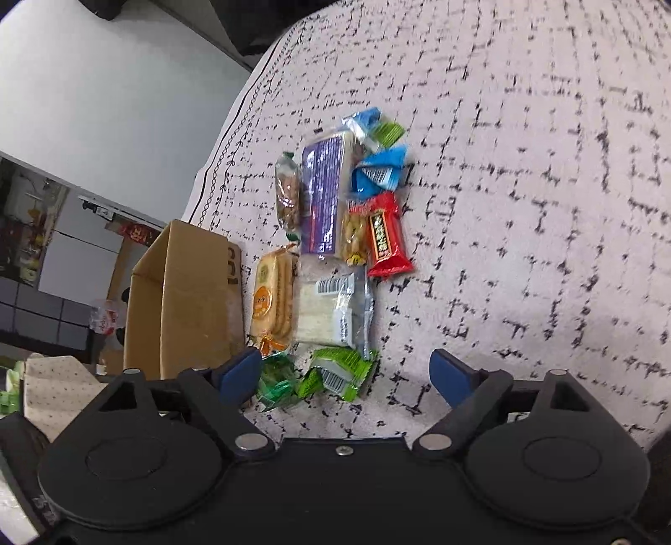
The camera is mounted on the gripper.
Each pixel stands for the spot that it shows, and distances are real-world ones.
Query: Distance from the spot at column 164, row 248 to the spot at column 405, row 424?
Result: ~319 mm
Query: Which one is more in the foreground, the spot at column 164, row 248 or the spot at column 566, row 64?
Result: The spot at column 566, row 64
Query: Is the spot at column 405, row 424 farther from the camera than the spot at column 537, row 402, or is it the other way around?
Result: The spot at column 405, row 424
